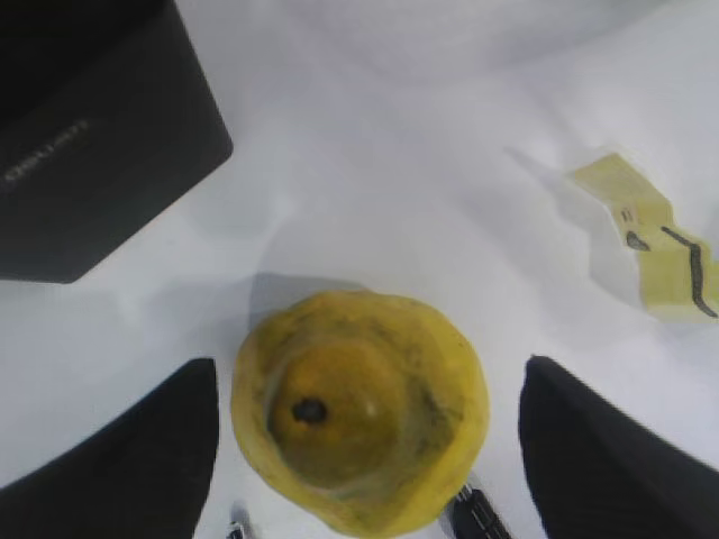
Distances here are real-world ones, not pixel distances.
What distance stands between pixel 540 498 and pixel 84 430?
146 mm

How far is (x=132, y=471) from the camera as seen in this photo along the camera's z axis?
0.255 feet

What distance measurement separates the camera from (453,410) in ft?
0.46

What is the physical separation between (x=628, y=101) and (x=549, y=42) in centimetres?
3.8

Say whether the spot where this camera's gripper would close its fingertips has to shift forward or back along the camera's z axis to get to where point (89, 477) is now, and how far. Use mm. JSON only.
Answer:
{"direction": "back", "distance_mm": 47}

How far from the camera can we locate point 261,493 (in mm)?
187

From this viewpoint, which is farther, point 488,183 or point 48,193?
point 488,183

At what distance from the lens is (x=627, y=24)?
218 mm

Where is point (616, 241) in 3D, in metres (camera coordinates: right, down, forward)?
(0.097, -0.004, 0.211)

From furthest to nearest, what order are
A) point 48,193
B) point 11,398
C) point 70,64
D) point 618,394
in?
point 618,394 > point 11,398 > point 48,193 > point 70,64

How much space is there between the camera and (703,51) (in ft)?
0.72

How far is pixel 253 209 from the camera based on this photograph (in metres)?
0.20

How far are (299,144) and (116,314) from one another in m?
0.09

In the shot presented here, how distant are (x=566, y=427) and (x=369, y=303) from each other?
0.07 meters

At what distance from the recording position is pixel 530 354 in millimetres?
203

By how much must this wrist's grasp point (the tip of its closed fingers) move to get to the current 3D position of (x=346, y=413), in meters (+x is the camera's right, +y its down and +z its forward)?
(-0.005, 0.000, -0.011)

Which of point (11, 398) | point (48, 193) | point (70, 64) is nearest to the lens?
point (70, 64)

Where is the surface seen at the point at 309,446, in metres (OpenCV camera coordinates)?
(-0.010, 0.038, 0.109)

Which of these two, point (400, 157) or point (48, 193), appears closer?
point (48, 193)

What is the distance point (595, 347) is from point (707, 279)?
46mm

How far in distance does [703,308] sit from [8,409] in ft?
0.74

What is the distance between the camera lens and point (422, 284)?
0.20 metres

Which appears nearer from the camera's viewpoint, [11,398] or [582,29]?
[11,398]

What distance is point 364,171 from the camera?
0.20 m

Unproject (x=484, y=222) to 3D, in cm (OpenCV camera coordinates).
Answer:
(4.6, -1.1, 20.5)

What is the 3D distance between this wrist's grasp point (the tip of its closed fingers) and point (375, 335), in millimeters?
19

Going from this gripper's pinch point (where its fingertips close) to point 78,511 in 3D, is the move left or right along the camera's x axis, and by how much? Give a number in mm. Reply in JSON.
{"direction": "left", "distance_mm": 36}
